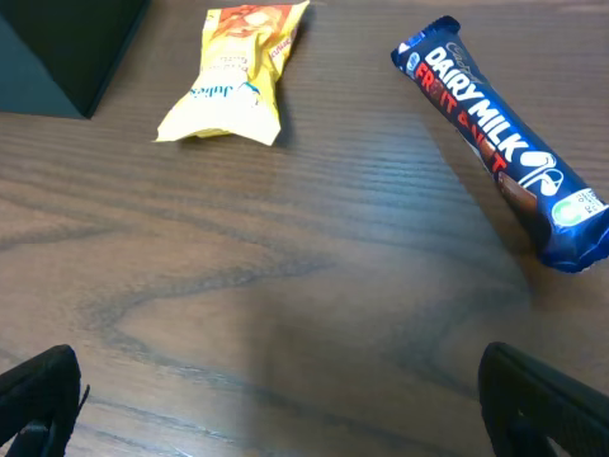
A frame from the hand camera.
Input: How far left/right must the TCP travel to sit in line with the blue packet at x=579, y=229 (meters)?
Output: 0.116 right
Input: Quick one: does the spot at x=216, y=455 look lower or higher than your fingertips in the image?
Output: lower
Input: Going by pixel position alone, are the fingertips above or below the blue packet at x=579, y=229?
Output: below
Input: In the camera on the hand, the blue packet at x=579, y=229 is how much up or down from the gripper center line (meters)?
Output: 0.006 up
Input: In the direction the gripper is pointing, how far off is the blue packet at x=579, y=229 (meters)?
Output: 0.070
